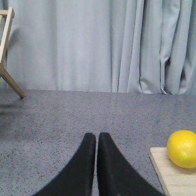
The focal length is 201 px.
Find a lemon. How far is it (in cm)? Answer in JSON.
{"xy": [185, 148], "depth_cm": 35.2}
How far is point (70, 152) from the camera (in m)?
0.43
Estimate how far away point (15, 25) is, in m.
0.62
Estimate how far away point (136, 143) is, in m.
0.47
